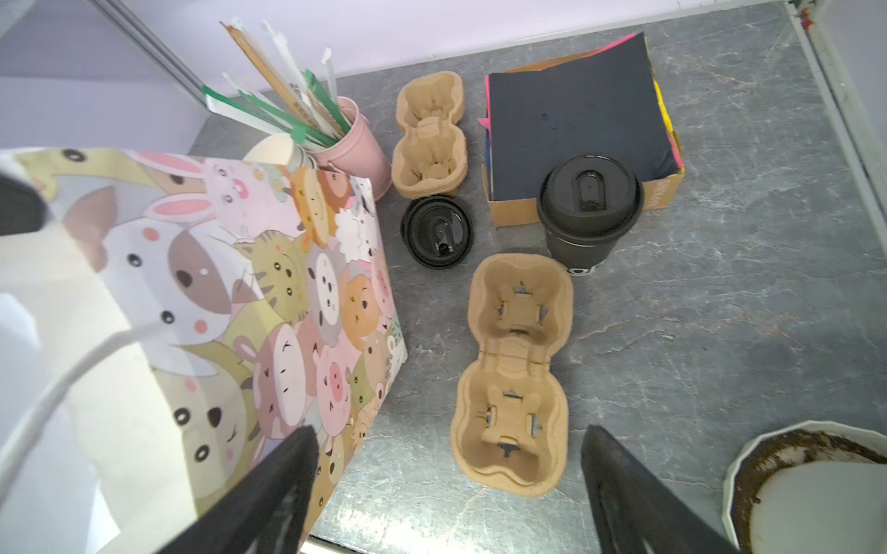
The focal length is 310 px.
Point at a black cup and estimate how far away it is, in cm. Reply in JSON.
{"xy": [589, 204], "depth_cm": 26.8}
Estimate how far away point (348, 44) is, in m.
0.619
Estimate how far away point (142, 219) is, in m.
0.122
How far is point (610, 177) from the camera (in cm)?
26.7
